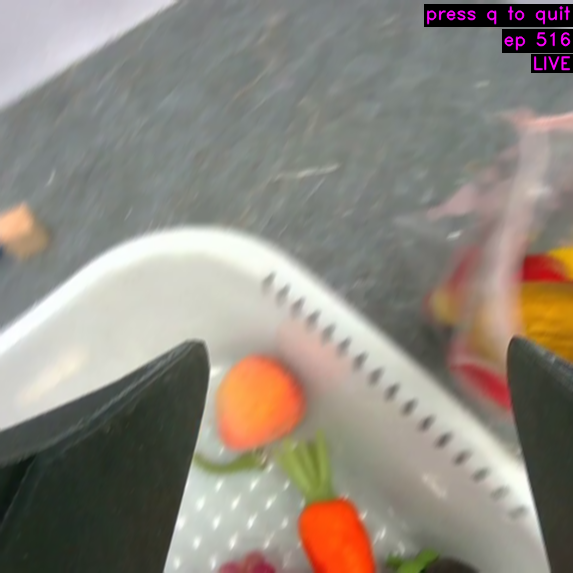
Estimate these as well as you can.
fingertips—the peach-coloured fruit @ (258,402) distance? Approx. 222 millimeters
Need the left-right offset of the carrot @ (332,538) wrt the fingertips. Left: 17 millimeters
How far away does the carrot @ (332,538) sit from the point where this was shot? Approx. 317 millimeters
